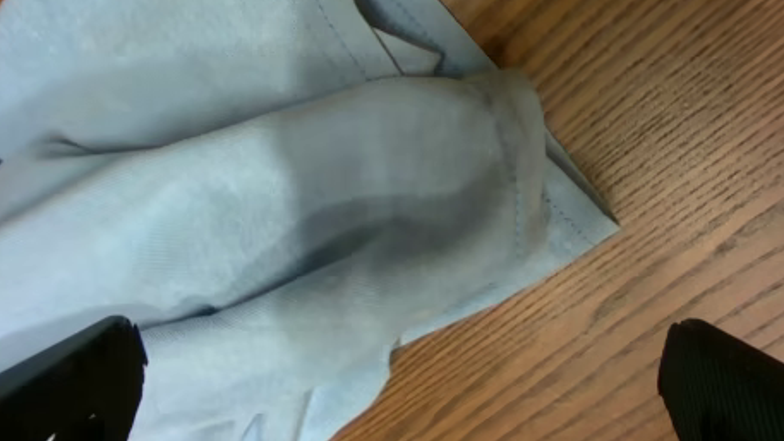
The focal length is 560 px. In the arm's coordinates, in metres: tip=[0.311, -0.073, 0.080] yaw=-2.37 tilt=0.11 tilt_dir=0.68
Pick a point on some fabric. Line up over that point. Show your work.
Fabric: pixel (237, 160)
Going straight down, the gripper lands at: (433, 154)
Offset right in the picture ≈ -0.061 m
Offset up in the picture ≈ -0.005 m
Picture right, in the arm's axes = (cos(yaw), sin(yaw)) = (cos(-2.37), sin(-2.37)) = (-0.717, -0.697)
Picture up, in the arm's axes = (-sin(yaw), cos(yaw)) = (0.697, -0.717)
Move = offset right × picture right + offset up × picture up = -0.061 × (-0.717, -0.697) + (-0.005) × (0.697, -0.717) = (0.040, 0.046) m
Goal = tip + move = (0.311, -0.073) + (0.040, 0.046) = (0.351, -0.027) m
Distance to move = √(0.040² + 0.046²) = 0.061 m
Already lined up (within 0.02 m)? 0.061 ≥ 0.02, so no
